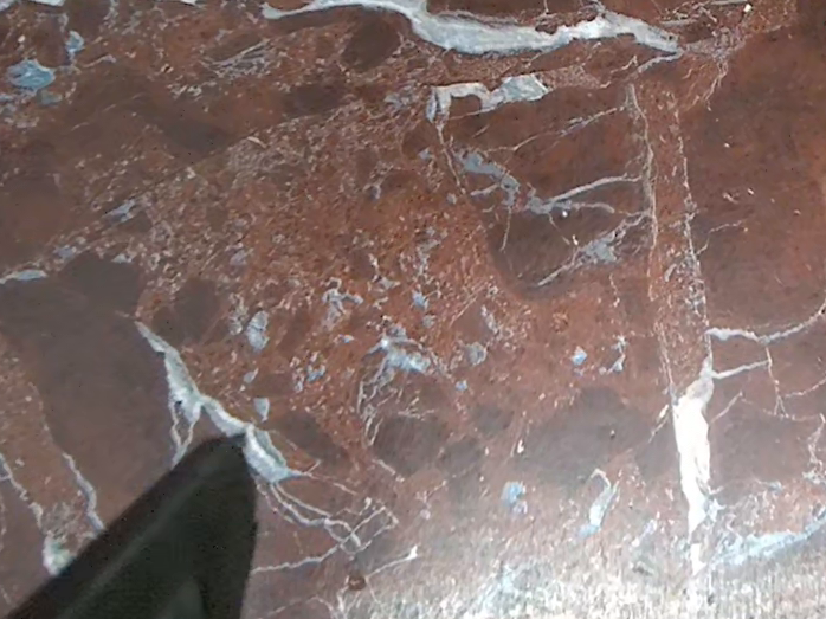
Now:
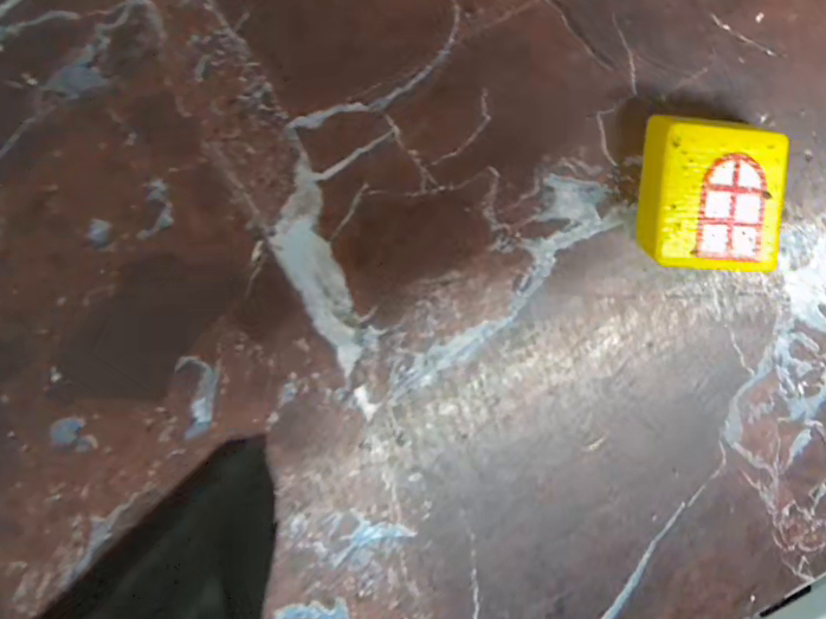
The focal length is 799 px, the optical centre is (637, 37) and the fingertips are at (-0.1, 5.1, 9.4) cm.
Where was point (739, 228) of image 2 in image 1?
out of view
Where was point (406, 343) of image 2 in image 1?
[734, 524]
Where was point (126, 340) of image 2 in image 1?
[568, 441]
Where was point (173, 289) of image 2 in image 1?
[607, 417]
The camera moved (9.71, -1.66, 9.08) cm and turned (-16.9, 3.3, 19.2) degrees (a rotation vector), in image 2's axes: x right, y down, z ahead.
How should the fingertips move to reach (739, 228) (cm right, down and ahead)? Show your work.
Match in image 1: out of view, so can't triangulate
Depth ≈ 17.6 cm
Right of the camera ≈ 2.2 cm
Down from the camera ≈ 3.9 cm
From the fingertips = (right, down, depth) − fingertips = (2.2, 3.9, 17.6) − (-0.1, 5.1, 9.4) = (2.3, -1.2, 8.2) cm
Between the fingers? no
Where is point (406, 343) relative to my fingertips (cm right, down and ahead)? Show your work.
Match in image 1: (734, 524)
Lens distortion: small
Corrected for the turn = (734, 524) rotated by (16.9, -3.3, -19.2) degrees = (779, 201)
Parallax in x = 779 − 406 = 373 px
Pixels from centre = 779 − 637 = 142 px
Depth = (focal length × move right − pixels from centre × move ahead) / parallax = (799 × 9.71 − 142 × 9.08) / 373 = (7758.29 − 1289.36) / 373 = 6468.93 / 373 = 17.3 cm
Right of the camera ≈ -5.0 cm
Down from the camera ≈ 6.2 cm
From the fingertips = (right, down, depth) − fingertips = (-5.0, 6.2, 17.3) − (-0.1, 5.1, 9.4) = (-4.9, 1.1, 7.9) cm
Between the fingers? no
